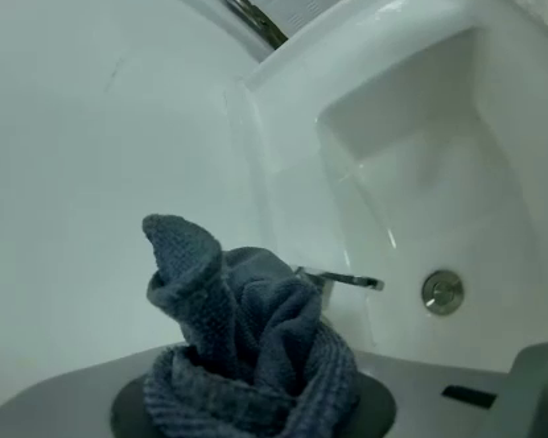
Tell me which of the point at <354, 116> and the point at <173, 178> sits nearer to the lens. The point at <173, 178>.
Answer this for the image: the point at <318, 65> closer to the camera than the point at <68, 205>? Nope.
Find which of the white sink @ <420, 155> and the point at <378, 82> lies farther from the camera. The white sink @ <420, 155>.
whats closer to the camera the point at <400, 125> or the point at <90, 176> The point at <90, 176>.
